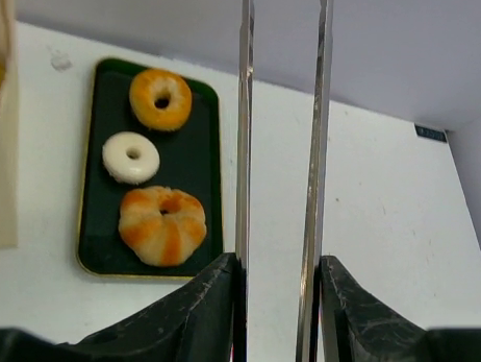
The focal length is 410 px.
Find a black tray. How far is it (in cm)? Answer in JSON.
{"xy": [188, 150], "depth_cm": 60.5}
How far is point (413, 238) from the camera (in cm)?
80.7
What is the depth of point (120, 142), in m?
0.515
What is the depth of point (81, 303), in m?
0.467
